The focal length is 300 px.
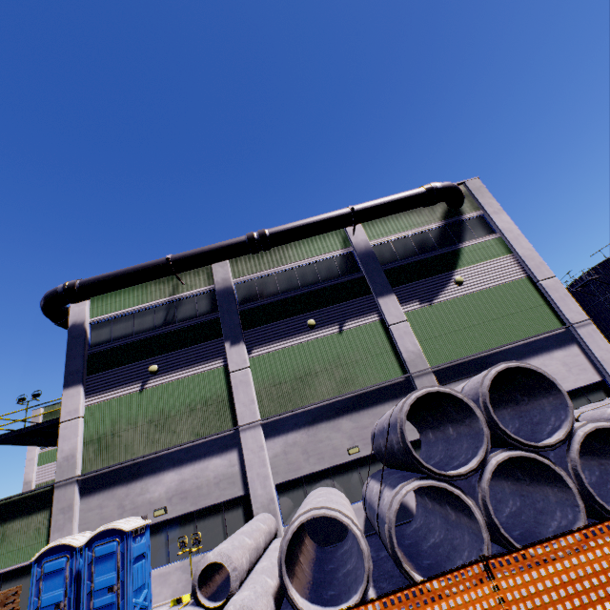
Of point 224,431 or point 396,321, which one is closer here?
point 224,431

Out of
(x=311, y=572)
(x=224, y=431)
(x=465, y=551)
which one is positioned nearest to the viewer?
(x=465, y=551)

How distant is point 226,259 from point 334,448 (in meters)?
10.6

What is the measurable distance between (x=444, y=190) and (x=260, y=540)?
696 inches

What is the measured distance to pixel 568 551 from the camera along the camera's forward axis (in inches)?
234

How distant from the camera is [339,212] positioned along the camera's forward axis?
646 inches

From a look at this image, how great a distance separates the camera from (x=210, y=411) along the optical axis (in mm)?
13945

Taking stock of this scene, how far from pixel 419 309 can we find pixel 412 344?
2.07m

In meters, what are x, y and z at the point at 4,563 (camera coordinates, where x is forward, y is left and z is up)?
(11.95, 11.79, -10.14)

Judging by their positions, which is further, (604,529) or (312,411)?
(312,411)

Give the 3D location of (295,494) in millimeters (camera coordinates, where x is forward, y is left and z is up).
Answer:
(12352, 367, -7662)

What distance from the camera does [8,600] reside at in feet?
35.4

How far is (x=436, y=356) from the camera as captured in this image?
46.8ft

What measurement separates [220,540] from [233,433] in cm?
386

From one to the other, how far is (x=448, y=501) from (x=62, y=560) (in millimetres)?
12550

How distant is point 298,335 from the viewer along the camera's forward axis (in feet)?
50.1

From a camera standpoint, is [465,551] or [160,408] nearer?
[465,551]

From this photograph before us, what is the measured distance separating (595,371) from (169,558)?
19.3m

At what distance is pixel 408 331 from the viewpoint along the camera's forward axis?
14.7 metres

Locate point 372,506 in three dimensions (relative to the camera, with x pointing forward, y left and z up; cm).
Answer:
(855, -188, -565)

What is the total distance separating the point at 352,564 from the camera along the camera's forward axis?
827 centimetres

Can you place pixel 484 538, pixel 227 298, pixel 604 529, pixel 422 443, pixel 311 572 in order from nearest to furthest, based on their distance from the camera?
pixel 604 529 → pixel 484 538 → pixel 311 572 → pixel 422 443 → pixel 227 298

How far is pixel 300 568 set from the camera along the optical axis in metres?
8.06
